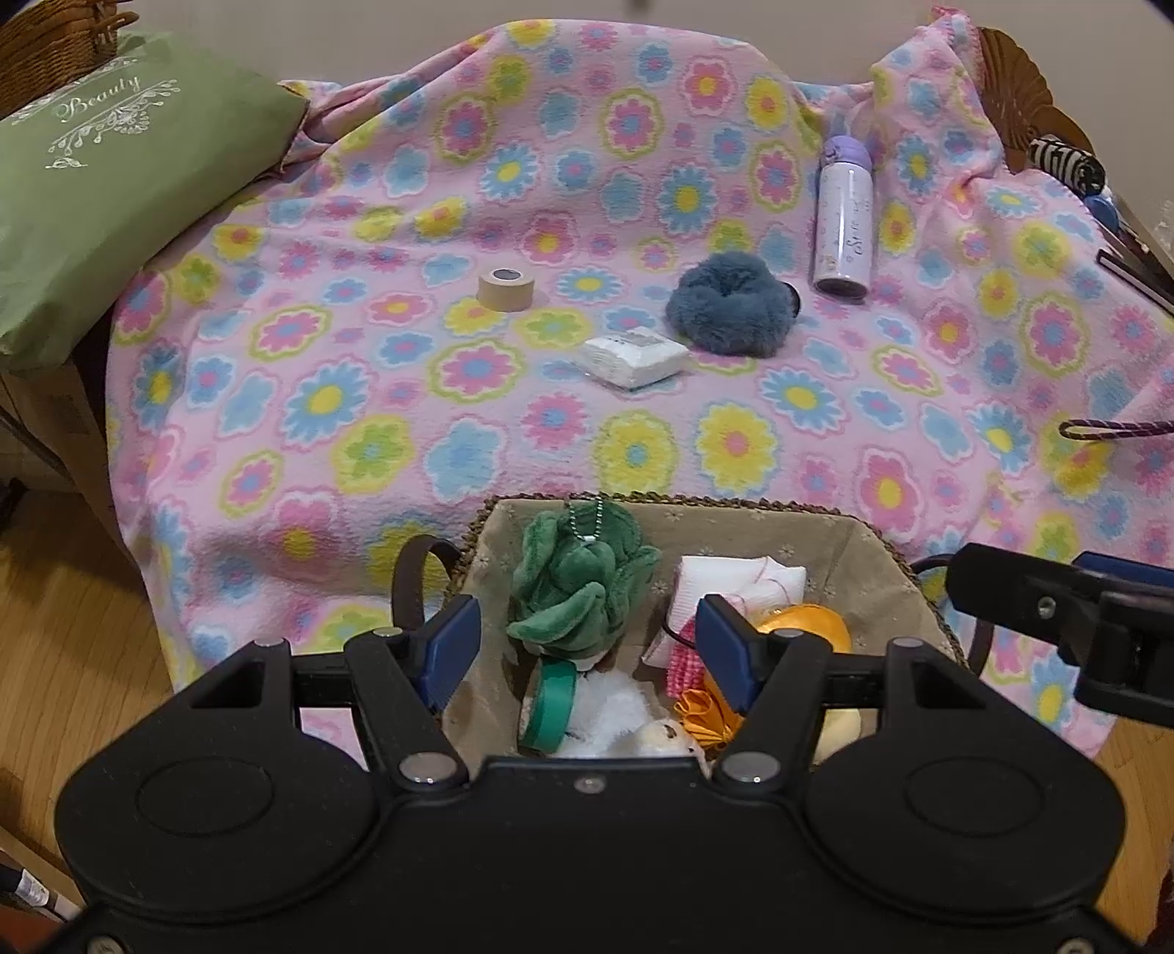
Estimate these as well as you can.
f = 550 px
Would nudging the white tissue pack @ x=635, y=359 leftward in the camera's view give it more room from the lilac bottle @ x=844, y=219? Yes
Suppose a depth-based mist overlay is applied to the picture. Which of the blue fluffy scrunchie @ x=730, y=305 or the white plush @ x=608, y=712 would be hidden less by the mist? The white plush
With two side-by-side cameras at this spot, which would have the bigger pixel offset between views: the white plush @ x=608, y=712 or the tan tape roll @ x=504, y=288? The white plush
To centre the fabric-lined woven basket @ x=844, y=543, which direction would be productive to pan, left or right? Right
